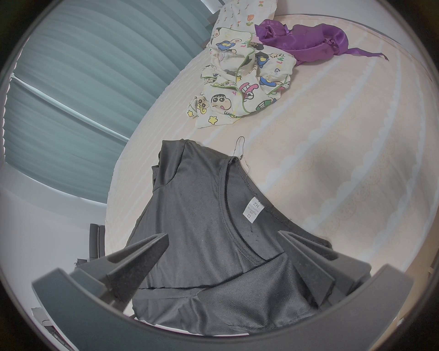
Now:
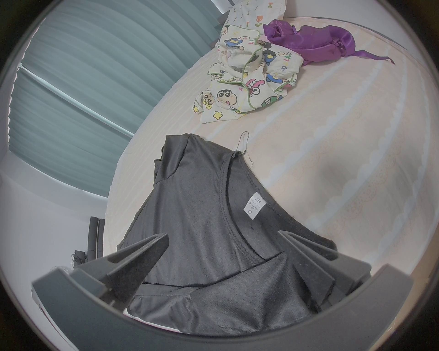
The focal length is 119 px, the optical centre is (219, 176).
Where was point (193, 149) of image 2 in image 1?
[190, 155]
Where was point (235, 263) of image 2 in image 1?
[238, 264]
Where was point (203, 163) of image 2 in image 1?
[201, 169]
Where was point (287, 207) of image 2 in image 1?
[284, 210]
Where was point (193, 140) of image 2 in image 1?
[190, 146]
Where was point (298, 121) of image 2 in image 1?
[292, 124]
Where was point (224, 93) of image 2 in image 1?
[218, 98]
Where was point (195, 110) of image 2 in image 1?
[189, 114]
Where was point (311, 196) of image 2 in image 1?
[307, 199]
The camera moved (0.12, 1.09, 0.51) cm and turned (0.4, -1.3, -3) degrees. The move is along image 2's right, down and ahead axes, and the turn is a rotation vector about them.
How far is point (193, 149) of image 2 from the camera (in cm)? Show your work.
Same point in image 1: (190, 155)
Lens distortion: small
With the camera's turn undone = (190, 155) rotated by (-0.4, 1.3, 3) degrees = (194, 155)
Shift in y = 155 - 149 = 6 px, too small to triangulate
Estimated depth: about 25.0 cm
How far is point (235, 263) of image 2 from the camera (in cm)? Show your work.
Same point in image 1: (238, 264)
Lens distortion: too large to triangulate
Estimated depth: about 13.3 cm
